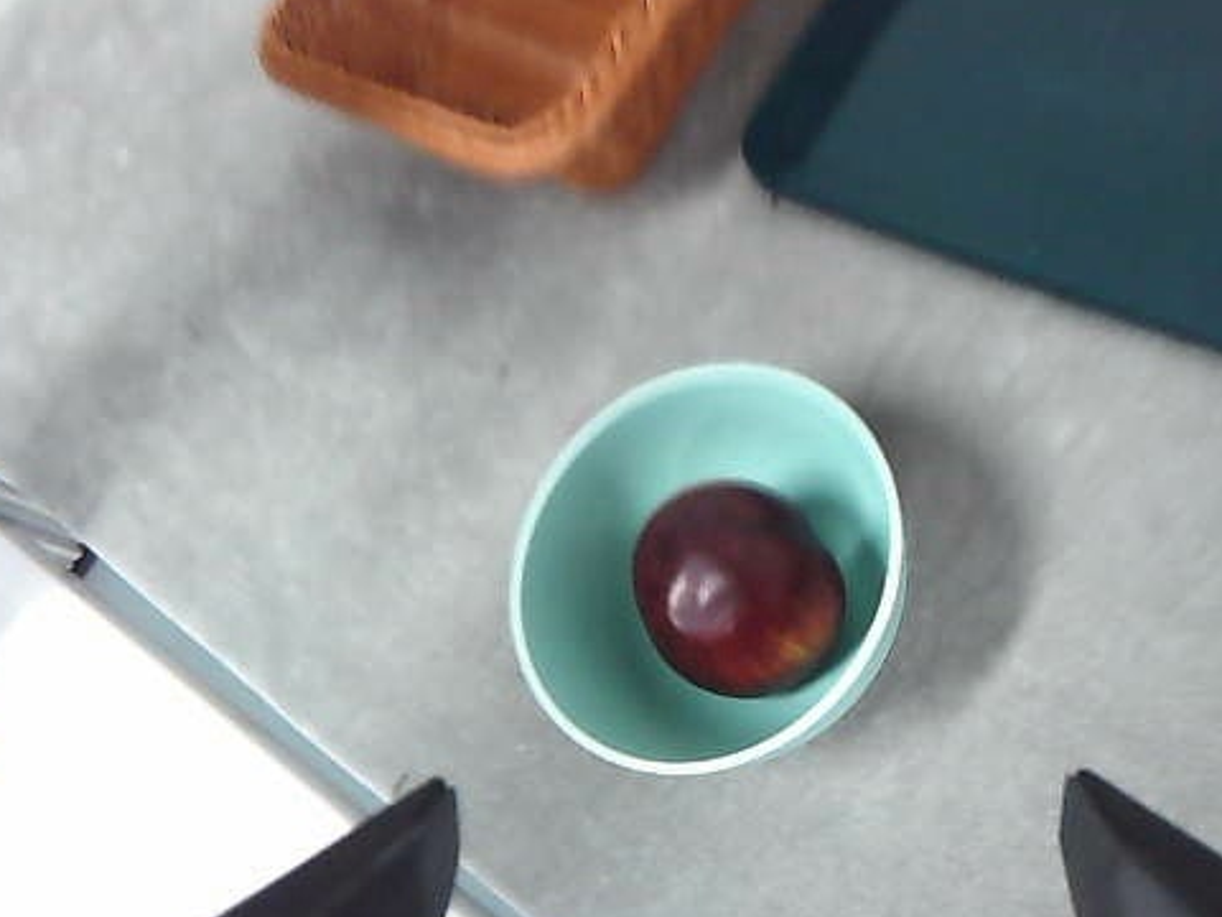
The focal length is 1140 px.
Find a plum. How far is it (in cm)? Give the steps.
Position in the image: (734, 587)
Edge pixels: (688, 489), (788, 689)
Span in pixels = √((788 − 688)² + (689 − 489)²) = 224 px
True span ≈ 6.4 cm
Distance = focal length × true span / span in pixels = 1140 × 6.4 / 224 = 32.6 cm
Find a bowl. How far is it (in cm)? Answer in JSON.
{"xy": [591, 668], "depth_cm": 35.1}
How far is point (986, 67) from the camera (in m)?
0.399
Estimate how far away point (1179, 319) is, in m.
0.339
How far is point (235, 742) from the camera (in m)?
0.433
